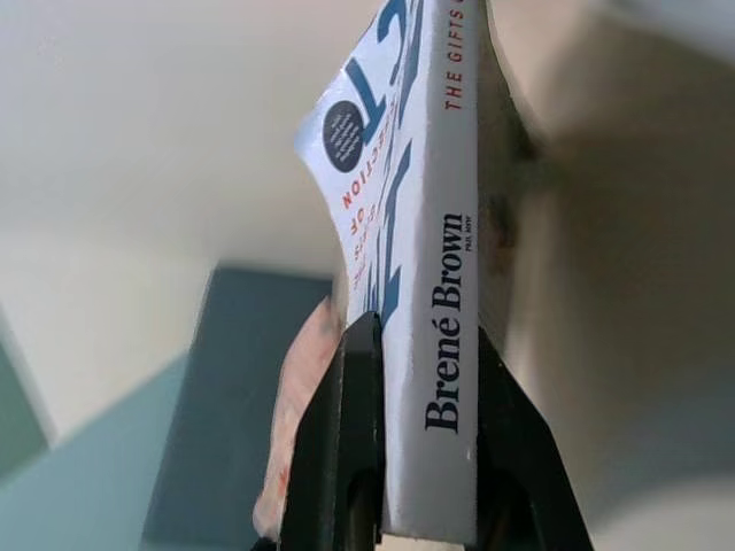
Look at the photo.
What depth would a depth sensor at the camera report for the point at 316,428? 2.6 inches
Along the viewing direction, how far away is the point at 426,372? 2.6 inches
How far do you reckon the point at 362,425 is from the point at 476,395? 0.7 inches
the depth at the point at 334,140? 8.0 inches
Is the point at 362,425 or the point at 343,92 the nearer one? The point at 362,425
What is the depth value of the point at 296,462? 2.5 inches
